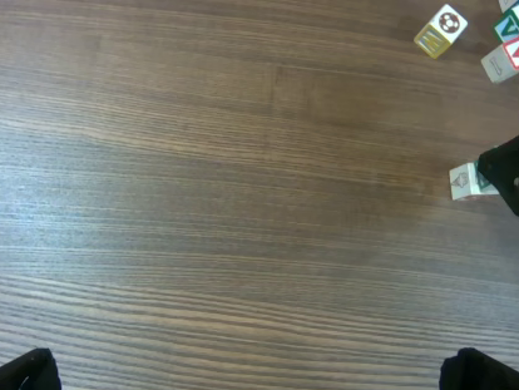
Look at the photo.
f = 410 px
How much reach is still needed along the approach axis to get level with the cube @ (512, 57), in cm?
35.4
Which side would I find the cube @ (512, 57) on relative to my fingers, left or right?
right
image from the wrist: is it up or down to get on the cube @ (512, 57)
up
